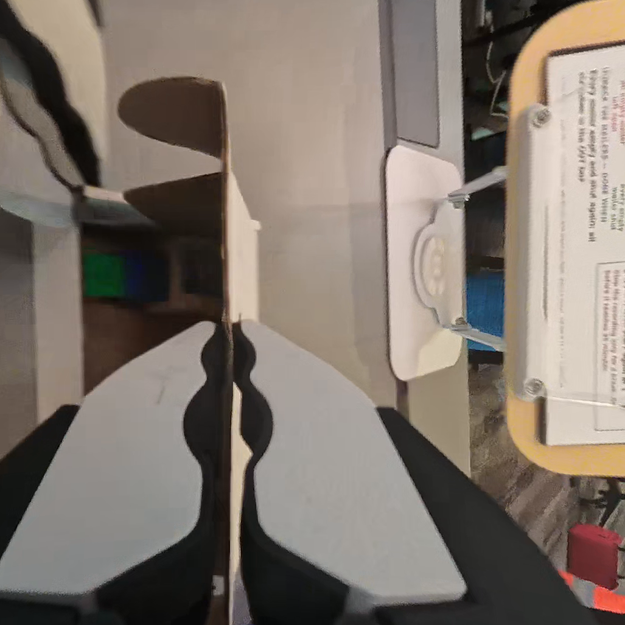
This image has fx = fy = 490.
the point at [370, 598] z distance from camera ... 6.1 centimeters
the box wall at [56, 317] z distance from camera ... 23.0 centimeters
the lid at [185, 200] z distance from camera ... 20.4 centimeters
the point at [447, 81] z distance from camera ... 59.6 centimeters
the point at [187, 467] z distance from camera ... 7.7 centimeters
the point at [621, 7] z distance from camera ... 39.5 centimeters
